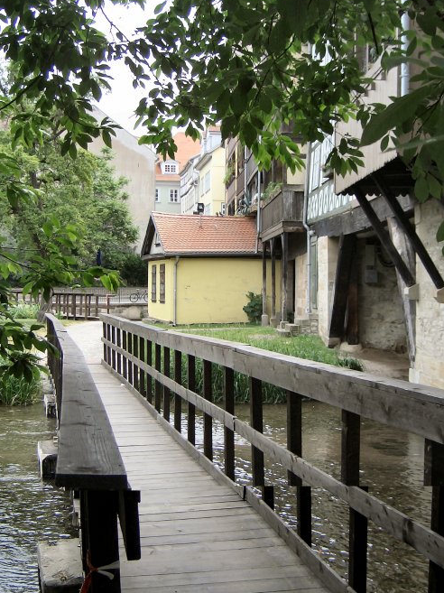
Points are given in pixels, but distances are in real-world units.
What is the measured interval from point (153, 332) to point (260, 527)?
3999mm

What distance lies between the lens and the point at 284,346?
1381 cm

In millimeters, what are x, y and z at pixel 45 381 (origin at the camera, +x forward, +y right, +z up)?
(14735, -3493, -1681)

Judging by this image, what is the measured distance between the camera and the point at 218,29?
4.16 m

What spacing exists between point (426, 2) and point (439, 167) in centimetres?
139

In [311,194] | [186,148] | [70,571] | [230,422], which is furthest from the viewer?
[186,148]

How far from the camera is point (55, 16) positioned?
3.49 m

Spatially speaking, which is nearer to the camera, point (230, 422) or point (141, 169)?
point (230, 422)

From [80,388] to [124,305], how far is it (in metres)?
29.6

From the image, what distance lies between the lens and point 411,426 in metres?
2.41

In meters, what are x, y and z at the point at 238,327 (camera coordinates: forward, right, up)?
(23.57, 0.53, -0.97)

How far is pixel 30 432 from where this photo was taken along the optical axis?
10.2m

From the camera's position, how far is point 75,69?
343cm

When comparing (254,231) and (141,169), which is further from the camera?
(141,169)

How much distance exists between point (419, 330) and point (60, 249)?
632cm

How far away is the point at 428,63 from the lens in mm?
1446

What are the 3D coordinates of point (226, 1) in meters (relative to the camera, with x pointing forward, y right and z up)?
(3.70, 0.02, 1.44)

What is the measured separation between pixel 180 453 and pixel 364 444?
388 centimetres

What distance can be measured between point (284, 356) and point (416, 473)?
4.62 m

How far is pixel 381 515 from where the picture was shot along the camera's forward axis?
252 cm

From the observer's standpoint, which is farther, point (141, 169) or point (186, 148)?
point (186, 148)

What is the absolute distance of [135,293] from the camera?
38.3 meters

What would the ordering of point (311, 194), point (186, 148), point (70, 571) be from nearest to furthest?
point (70, 571) < point (311, 194) < point (186, 148)
